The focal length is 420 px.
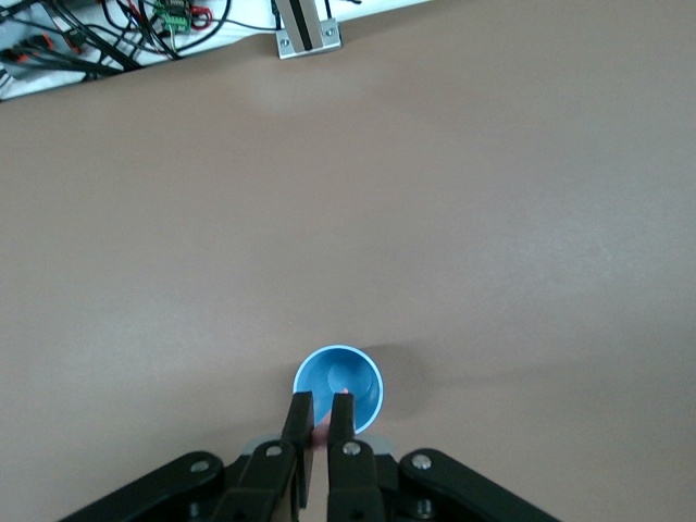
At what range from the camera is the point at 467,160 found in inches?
19.40

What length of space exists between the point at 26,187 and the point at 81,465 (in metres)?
0.364

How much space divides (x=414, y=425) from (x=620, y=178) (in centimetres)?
35.9

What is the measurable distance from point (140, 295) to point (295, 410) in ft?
1.445

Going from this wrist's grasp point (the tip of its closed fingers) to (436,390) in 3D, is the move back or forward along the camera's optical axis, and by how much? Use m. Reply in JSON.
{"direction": "forward", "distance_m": 0.294}

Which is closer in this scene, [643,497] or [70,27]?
[643,497]

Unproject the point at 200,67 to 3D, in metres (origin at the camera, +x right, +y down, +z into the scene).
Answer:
(-0.198, -0.257, 0.552)

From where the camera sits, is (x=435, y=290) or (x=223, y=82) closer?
(x=435, y=290)

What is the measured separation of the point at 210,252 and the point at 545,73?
45.6 centimetres

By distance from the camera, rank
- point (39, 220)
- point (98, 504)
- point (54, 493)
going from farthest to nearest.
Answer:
point (39, 220)
point (54, 493)
point (98, 504)

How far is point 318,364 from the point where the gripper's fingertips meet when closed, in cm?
25.9

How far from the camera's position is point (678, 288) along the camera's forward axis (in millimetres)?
446

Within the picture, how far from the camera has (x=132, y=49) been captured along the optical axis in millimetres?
567

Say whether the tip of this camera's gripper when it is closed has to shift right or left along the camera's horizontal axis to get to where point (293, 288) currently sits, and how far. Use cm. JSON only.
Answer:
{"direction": "left", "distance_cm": 5.7}

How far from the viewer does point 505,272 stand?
46.8cm

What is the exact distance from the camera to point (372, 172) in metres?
0.504

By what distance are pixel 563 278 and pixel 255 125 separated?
409 millimetres

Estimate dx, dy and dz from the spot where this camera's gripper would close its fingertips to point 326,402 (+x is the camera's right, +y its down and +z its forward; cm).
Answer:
(-1.4, 8.6, 27.3)

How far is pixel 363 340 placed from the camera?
18.69 inches

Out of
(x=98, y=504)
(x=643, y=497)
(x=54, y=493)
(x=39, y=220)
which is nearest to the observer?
(x=98, y=504)

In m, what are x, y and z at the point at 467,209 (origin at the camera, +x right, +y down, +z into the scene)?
(0.134, -0.061, 0.484)

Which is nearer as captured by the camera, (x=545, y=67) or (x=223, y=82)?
(x=545, y=67)

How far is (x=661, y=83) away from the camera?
480 millimetres

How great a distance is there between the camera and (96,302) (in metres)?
0.519

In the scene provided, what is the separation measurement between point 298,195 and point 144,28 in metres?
0.323

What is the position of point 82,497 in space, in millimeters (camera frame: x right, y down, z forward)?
(-311, 272, 483)

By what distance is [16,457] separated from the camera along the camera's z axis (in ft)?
1.640
